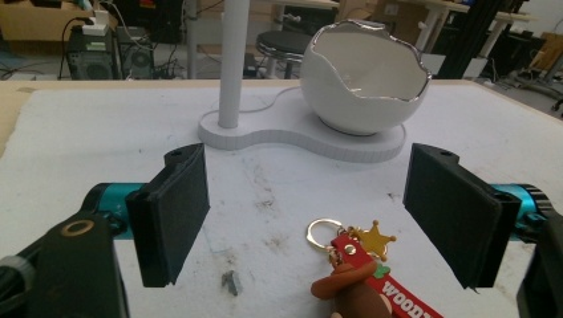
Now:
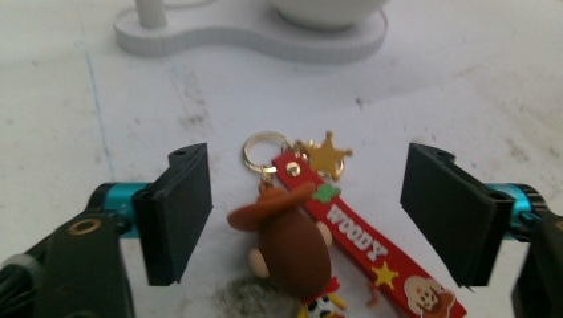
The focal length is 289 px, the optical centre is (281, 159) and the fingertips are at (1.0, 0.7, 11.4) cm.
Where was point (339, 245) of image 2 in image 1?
[395, 315]
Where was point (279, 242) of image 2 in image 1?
[356, 307]
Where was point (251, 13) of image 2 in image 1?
[300, 119]
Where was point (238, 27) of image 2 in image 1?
[291, 130]
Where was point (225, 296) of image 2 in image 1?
out of view
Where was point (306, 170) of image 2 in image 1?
[360, 250]
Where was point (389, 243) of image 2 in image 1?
[435, 313]
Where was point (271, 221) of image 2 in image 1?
[346, 291]
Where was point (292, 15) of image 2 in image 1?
[331, 121]
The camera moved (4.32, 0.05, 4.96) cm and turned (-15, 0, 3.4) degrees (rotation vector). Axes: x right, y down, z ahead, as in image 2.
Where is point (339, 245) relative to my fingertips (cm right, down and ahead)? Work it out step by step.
Same point in image 1: (395, 315)
Lens distortion: small
With the camera's turn undone = (395, 315) rotated by (15, 0, -3.4) degrees = (390, 222)
Shift in x = 390 - 339 = 51 px
Pixels from centre = 390 - 281 = 109 px
Depth = (focal length * move right - pixels from centre * move ahead) / shift = (289 * 4.32 - 109 * 4.96) / 51 = (1248.48 - 540.64) / 51 = 707.84 / 51 = 13.9 cm
Right of the camera = (x - centre x) * depth / focal length = (339 - 281) * 13.9 / 289 = 2.8 cm
Down from the camera = (y - centre y) * depth / focal length = (245 - 159) * 13.9 / 289 = 4.1 cm
Offset = (right, down, depth) - fingertips = (2.8, 4.1, 13.9) - (1.0, 0.7, 11.4) = (1.8, 3.4, 2.5) cm
Would closing now pinch that exact spot? no
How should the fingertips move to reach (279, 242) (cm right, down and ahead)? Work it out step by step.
Same point in image 1: (356, 307)
Lens distortion: small
With the camera's turn undone = (356, 307) rotated by (15, 0, -3.4) degrees = (355, 217)
Shift in x = 355 - 279 = 76 px
Pixels from centre = 355 - 281 = 74 px
Depth = (focal length * move right - pixels from centre * move ahead) / shift = (289 * 4.32 - 74 * 4.96) / 76 = (1248.48 - 367.04) / 76 = 881.44 / 76 = 11.6 cm
Right of the camera = (x - centre x) * depth / focal length = (279 - 281) * 11.6 / 289 = -0.1 cm
Down from the camera = (y - centre y) * depth / focal length = (242 - 159) * 11.6 / 289 = 3.3 cm
Offset = (right, down, depth) - fingertips = (-0.1, 3.3, 11.6) - (1.0, 0.7, 11.4) = (-1.1, 2.6, 0.2) cm
Would closing now pinch that exact spot? no
